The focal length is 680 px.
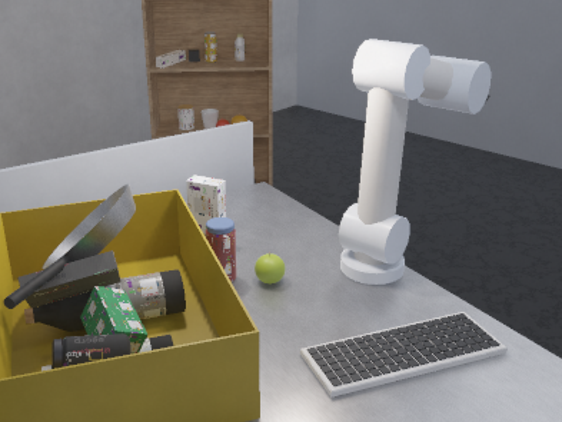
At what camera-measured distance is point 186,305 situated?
1.416m

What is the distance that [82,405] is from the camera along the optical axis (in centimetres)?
99.0

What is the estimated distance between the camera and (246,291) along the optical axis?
1478 millimetres

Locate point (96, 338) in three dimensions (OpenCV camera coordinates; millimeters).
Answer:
(-292, 202, 1053)

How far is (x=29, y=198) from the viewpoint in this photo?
1738 mm

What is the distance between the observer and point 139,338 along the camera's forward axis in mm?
1137

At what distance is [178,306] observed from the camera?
134.9 centimetres

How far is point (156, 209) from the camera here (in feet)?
5.103

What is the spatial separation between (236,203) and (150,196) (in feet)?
1.320

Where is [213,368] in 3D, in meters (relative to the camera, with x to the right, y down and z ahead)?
(-0.104, 0.243, 1.045)

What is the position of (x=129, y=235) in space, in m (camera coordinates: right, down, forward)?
(-0.354, 0.057, 1.557)

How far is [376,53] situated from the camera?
1362 mm

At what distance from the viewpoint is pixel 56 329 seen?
1.327m

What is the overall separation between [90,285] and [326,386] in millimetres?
476

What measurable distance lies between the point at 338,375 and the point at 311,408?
84 millimetres

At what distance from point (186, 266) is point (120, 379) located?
1.909ft

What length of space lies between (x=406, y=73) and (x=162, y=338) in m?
0.684
